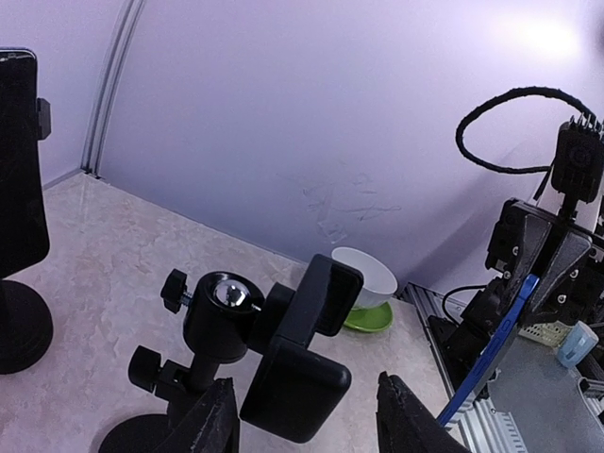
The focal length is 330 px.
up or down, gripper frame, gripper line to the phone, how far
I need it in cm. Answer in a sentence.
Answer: I'd say 1.2 cm up.
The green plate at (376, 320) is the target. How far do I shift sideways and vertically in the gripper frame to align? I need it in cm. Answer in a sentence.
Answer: The gripper should go 11.5 cm to the right and 26.5 cm down.
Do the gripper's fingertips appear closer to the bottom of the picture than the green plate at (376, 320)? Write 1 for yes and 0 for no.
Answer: 1.
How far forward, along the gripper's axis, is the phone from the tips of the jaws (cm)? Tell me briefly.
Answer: Something like 8.6 cm.
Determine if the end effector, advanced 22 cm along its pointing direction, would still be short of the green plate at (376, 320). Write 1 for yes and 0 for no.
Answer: 1
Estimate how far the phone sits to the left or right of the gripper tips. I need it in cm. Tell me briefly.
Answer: 18.5 cm to the left, approximately.
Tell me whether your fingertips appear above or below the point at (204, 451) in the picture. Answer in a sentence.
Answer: The fingertips appear above the point at (204, 451) in the picture.
